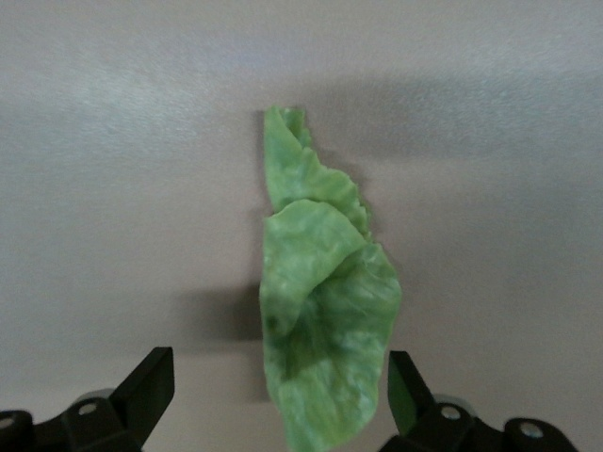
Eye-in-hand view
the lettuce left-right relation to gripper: Right.
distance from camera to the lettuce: 16.7 cm.
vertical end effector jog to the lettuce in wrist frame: 3.5 cm up.
